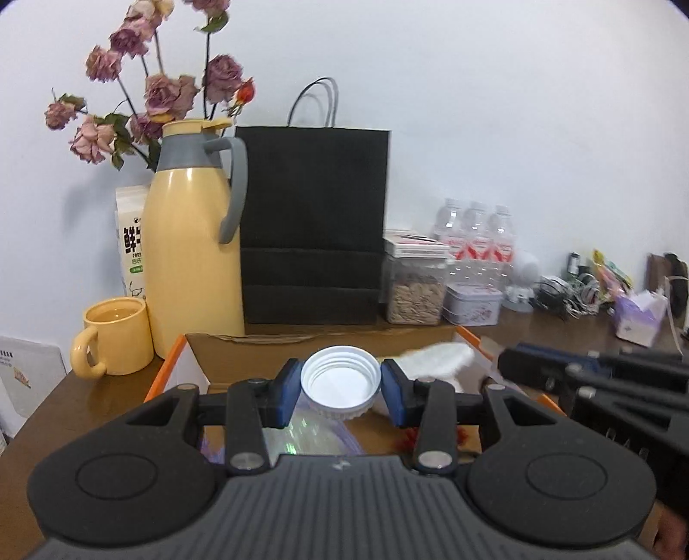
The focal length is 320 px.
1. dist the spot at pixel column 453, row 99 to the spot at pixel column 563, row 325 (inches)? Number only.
21.1
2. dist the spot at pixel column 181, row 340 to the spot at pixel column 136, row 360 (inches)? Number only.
4.6
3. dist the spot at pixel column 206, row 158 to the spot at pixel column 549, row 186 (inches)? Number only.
29.3
